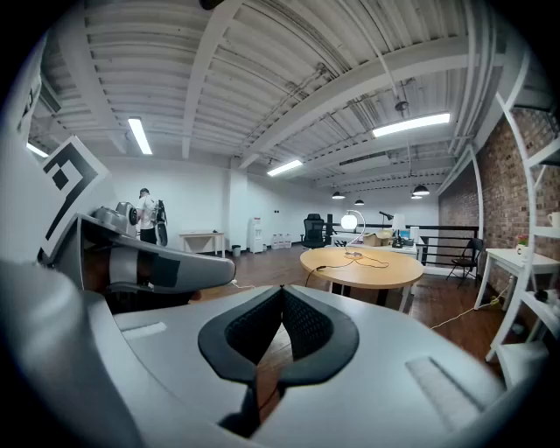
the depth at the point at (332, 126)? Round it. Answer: 2.3 m
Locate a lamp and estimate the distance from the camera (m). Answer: (350, 221), 1.0 m
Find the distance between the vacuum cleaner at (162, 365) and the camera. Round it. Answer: I don't see the vacuum cleaner anywhere in the frame.
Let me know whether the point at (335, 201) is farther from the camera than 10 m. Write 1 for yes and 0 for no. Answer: 0
